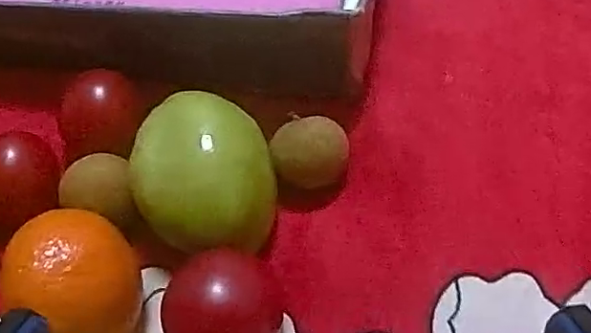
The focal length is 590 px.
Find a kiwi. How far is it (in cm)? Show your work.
Position in the image: (311, 149)
Edges: (304, 118), (316, 189)
Size in the image = √((316 - 304)² + (189 - 118)²) = 72 px
True size ≈ 2.1 cm
Depth = focal length × true size / size in the image = 590 × 2.1 / 72 = 17.2 cm
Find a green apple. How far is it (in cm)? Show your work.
Position in the image: (200, 166)
Edges: (130, 171), (273, 171)
Size in the image = 273 - 130 = 143 px
True size ≈ 4.1 cm
Depth = focal length × true size / size in the image = 590 × 4.1 / 143 = 16.9 cm
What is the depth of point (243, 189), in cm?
15.5
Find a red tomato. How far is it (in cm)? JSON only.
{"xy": [221, 309], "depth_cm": 13.8}
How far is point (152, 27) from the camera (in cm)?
17.7
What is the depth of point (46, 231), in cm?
14.5
